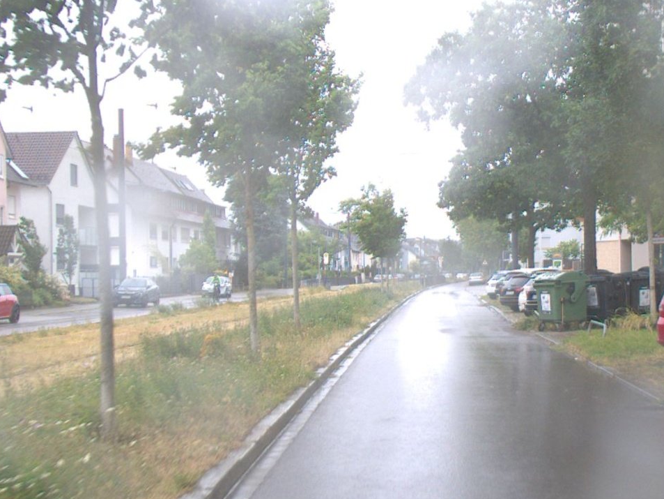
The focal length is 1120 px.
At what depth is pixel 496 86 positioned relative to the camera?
31.5 metres

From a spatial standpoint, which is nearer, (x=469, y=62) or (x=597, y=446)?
(x=597, y=446)

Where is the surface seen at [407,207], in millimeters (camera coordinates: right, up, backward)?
(4344, 2255, -64144)

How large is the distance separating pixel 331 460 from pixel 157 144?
976cm

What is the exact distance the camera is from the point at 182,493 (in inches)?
285

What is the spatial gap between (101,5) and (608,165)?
1569 centimetres

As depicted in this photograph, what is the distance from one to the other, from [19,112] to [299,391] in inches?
223

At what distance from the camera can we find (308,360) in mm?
16808

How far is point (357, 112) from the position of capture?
72.0 ft

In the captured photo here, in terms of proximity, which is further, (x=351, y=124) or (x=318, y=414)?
(x=351, y=124)

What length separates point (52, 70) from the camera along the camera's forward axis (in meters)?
8.35

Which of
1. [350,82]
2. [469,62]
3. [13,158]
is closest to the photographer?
[350,82]

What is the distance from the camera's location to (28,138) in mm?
79709

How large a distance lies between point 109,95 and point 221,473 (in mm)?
3009

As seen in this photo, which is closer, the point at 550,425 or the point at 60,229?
the point at 550,425

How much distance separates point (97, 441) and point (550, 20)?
864 inches

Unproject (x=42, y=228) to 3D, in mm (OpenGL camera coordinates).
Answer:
(-18672, 1291, -74675)

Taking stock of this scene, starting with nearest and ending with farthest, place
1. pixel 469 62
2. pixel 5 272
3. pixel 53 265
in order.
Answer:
pixel 469 62 < pixel 5 272 < pixel 53 265

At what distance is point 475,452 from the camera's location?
375 inches

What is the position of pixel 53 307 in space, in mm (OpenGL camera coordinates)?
(-14245, -2860, -59301)

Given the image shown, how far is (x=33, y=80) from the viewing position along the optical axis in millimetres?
9150

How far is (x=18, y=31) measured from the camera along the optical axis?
8532 millimetres

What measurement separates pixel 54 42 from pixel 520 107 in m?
21.4
